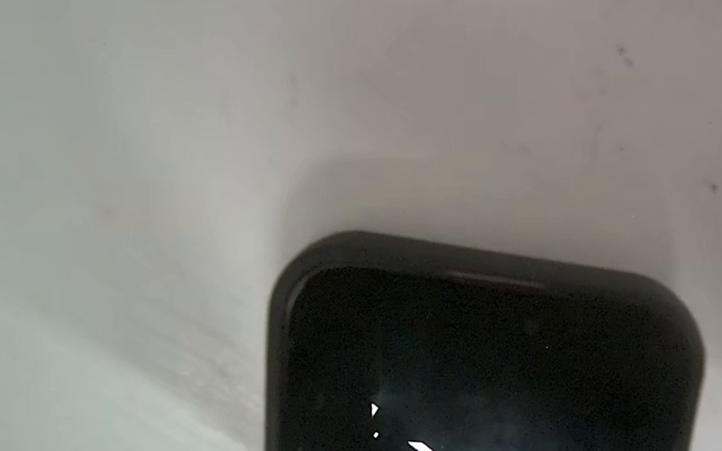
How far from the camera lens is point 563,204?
9.5 cm

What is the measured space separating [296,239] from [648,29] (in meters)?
0.07

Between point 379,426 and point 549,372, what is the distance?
32mm

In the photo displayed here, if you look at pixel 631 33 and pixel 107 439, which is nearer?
pixel 631 33

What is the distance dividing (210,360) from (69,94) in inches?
1.93

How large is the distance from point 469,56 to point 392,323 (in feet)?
0.15

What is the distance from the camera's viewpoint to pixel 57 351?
0.12 m

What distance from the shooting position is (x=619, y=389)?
92 mm

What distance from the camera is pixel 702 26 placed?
8.3 centimetres

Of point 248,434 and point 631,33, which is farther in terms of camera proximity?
point 248,434

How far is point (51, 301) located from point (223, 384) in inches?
1.28

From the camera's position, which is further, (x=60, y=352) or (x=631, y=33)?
(x=60, y=352)

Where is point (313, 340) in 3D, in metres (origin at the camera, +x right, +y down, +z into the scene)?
(-0.007, 0.019, 0.104)

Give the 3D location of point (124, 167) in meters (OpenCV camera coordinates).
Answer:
(-0.038, -0.009, 0.109)

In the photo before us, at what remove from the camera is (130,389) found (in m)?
0.12

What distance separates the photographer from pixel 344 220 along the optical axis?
104mm

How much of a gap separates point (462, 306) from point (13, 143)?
0.08m

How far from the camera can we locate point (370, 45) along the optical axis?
0.10 metres

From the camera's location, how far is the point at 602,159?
92mm

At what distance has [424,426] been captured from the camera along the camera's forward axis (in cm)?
10.2

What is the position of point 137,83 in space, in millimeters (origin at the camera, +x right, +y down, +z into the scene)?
(-35, -22, 104)
